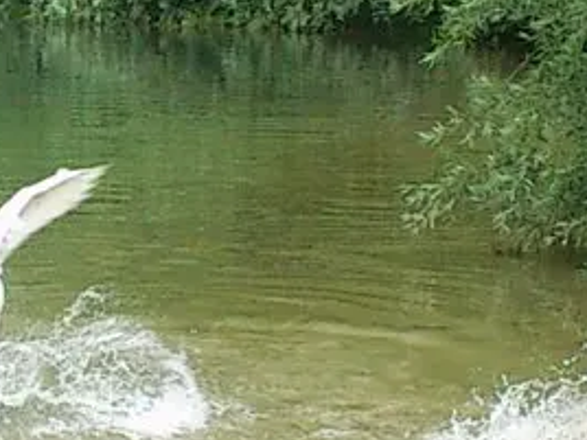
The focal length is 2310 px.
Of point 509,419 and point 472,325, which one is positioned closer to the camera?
point 509,419

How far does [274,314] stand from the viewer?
519 inches

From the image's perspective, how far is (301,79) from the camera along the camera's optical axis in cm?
2756

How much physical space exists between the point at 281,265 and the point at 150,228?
66.3 inches

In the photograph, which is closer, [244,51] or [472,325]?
[472,325]

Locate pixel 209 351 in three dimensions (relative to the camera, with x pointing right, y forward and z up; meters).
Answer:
(-0.44, 12.21, -0.69)

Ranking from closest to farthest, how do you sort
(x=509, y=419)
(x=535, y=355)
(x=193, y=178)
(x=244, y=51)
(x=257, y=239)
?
(x=509, y=419) → (x=535, y=355) → (x=257, y=239) → (x=193, y=178) → (x=244, y=51)

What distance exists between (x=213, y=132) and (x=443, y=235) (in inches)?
252

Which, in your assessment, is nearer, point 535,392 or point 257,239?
point 535,392

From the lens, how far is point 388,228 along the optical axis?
1626cm

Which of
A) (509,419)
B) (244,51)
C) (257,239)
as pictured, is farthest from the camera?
(244,51)

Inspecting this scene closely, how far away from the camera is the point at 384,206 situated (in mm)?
17228

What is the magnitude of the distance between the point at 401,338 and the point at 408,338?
37 mm

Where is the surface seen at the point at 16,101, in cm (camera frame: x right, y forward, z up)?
(-298, 2477, 127)

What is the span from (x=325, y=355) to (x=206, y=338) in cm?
77

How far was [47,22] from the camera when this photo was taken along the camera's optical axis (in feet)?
119

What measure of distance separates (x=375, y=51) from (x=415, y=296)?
1857 centimetres

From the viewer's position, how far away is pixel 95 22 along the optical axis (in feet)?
116

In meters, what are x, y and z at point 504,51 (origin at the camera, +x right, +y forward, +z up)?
(2.87, 31.66, 2.29)

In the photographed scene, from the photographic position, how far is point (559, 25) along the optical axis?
1375 centimetres

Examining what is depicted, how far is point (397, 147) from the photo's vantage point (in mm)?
20954

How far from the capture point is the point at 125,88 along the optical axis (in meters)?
26.4

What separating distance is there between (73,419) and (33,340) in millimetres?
1810
